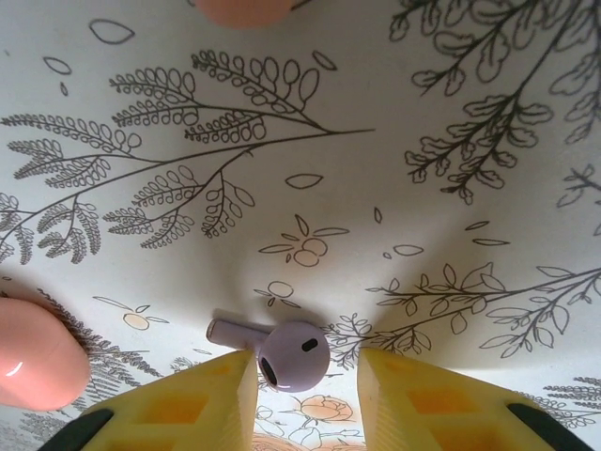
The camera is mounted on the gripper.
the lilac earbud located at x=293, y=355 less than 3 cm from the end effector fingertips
Yep
